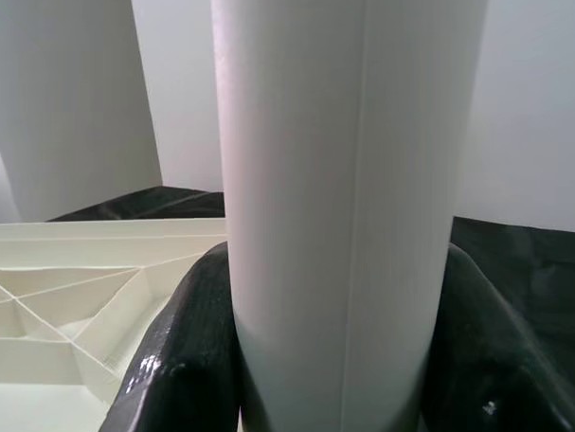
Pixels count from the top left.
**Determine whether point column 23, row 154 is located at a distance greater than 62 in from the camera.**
Nope

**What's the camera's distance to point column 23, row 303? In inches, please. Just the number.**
11.1

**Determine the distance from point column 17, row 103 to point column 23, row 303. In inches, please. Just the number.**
29.1

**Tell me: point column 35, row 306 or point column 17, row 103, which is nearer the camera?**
point column 35, row 306

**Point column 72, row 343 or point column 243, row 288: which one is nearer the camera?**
point column 243, row 288

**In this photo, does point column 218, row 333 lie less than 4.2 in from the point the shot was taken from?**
Yep

